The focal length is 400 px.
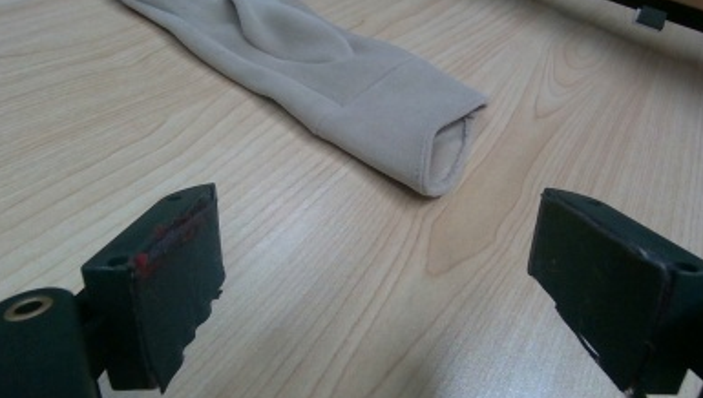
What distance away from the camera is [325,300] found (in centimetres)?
12.9

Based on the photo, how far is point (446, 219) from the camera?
15.9 centimetres

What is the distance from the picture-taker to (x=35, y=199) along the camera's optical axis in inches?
5.40

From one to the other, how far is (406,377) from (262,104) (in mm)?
137

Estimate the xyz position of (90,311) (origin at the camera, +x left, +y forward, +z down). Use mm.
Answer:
(42, 62, 18)

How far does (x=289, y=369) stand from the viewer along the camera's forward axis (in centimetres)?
11.3

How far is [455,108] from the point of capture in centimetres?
19.7

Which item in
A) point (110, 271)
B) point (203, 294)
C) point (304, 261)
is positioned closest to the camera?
point (110, 271)

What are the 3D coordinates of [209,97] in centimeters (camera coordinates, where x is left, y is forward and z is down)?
(6.9, 18.9, -4.9)

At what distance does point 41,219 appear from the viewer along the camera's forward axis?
0.434 ft

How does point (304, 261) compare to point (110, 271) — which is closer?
point (110, 271)

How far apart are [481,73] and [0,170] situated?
24.1 cm

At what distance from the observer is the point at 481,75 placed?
240 mm

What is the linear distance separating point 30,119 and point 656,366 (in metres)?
0.219

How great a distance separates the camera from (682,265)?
0.065m

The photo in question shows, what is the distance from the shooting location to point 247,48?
0.222 meters

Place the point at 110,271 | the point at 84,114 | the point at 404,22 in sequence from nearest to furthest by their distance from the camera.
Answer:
the point at 110,271 → the point at 84,114 → the point at 404,22

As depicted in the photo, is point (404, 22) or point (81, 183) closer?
point (81, 183)

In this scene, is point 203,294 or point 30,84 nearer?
point 203,294

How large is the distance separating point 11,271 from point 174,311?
8.7 cm

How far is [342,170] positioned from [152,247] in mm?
109

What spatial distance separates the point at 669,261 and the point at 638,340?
1.5 centimetres

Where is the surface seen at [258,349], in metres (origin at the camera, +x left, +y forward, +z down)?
(0.027, 0.115, 0.044)
